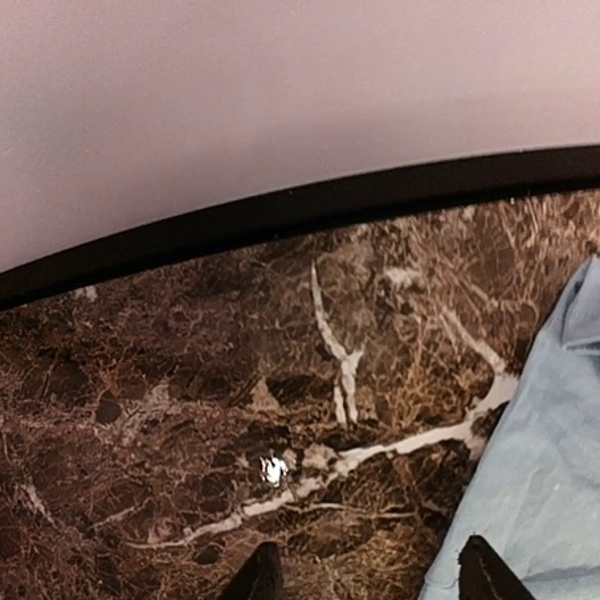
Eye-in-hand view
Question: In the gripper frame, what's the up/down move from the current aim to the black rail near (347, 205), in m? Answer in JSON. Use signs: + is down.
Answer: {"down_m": -0.050}

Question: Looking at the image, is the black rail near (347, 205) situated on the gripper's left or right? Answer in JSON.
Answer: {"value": "left"}

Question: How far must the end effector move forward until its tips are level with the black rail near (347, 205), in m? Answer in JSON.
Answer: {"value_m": 0.157}

